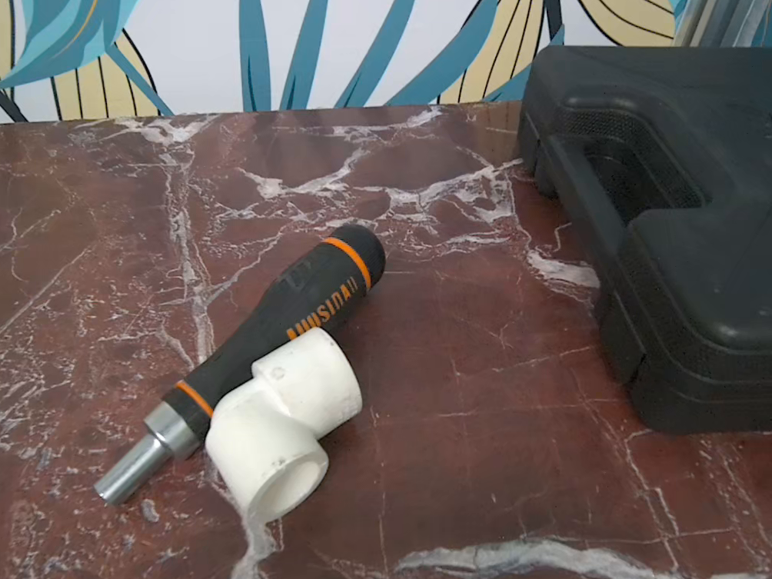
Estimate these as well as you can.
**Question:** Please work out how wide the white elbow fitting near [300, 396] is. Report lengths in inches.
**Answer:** 1.6

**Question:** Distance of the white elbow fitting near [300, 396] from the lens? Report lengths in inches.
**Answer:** 7.6

